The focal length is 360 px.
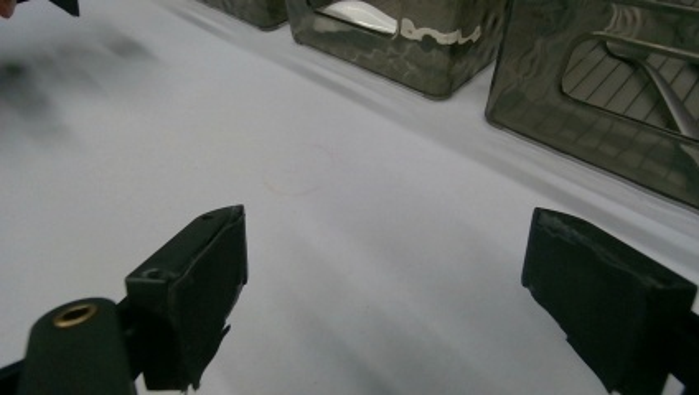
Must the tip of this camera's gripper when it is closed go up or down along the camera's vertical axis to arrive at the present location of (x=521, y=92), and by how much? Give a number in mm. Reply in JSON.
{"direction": "up", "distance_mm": 60}

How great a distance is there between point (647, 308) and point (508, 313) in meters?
0.08

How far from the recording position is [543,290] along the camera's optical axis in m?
0.09

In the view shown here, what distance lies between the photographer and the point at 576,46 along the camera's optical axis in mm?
152

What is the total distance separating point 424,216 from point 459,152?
4.8 cm

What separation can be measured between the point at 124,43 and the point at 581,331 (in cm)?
39.2

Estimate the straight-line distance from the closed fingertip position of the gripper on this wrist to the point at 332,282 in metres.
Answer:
0.05

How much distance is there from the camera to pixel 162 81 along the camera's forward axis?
0.27 meters

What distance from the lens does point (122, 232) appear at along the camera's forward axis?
0.18 metres

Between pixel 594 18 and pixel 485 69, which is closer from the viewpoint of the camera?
pixel 594 18

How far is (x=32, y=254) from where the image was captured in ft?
0.57

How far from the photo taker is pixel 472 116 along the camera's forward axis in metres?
0.21

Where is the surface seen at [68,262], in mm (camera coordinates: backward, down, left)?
(-170, 31, 134)

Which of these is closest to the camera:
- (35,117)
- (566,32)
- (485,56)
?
(566,32)

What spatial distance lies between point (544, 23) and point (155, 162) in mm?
215

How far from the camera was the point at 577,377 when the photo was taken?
0.12 metres

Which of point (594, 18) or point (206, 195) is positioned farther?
point (206, 195)

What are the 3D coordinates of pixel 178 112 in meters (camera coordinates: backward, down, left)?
(-0.242, -0.057, 0.115)

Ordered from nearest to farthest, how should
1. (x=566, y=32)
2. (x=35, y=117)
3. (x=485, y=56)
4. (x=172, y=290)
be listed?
(x=172, y=290) → (x=566, y=32) → (x=485, y=56) → (x=35, y=117)

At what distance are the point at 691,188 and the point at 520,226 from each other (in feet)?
0.23

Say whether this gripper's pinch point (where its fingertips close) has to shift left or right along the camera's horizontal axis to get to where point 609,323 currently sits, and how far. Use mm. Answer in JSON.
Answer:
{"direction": "right", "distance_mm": 40}

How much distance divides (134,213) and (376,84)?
0.16 m

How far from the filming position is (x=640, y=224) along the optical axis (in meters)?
0.15

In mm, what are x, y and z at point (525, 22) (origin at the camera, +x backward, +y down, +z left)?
(-162, -80, -80)

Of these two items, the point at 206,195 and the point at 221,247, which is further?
the point at 206,195

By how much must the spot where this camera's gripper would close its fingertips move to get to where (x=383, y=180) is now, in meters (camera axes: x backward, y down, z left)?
(-0.072, -0.015, -0.009)

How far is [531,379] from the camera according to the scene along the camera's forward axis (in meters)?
0.12
